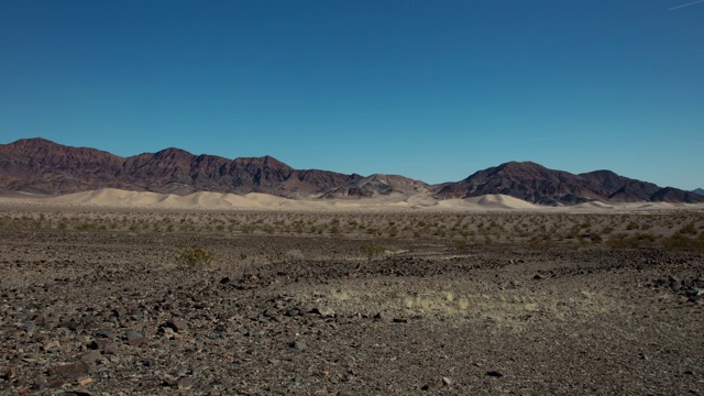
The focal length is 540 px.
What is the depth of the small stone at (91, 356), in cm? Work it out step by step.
Opposite edges: (81, 360), (101, 354)
Physical size ≈ 28.1 cm
Size in pixels = √((101 - 81)² + (360 - 354)²) = 21 px
Distance = focal length × physical size / size in pixels = 540 × 28.1 / 21 = 722.6 cm
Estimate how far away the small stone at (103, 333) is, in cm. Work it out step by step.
Opposite edges: (93, 333), (113, 333)
Physical size ≈ 33.8 cm
Size in pixels = 113 - 93 = 20 px
Distance = focal length × physical size / size in pixels = 540 × 33.8 / 20 = 912.6 cm
